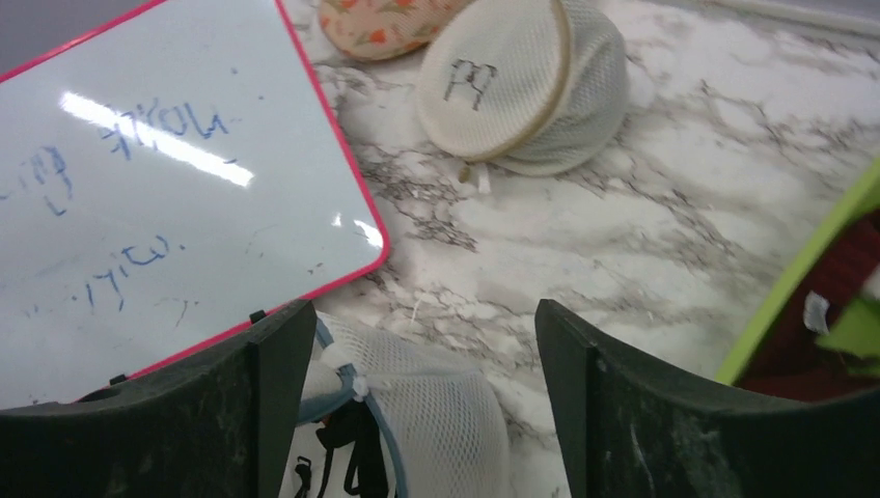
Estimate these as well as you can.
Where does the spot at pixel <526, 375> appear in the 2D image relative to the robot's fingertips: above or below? below
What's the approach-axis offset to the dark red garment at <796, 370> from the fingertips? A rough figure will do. about 39 mm
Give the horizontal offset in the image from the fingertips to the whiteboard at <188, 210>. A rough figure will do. 219 mm left
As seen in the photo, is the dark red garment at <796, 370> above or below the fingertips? below
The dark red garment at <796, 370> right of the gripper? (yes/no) yes
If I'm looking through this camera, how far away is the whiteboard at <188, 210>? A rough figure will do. about 400 mm
